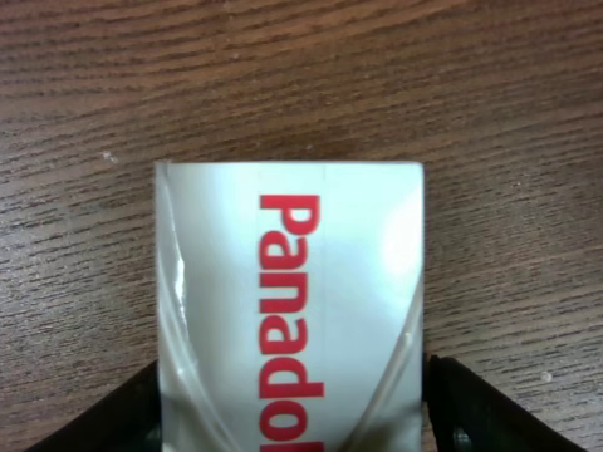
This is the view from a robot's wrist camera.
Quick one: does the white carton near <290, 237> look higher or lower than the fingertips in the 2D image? higher
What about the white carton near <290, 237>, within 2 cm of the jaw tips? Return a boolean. false
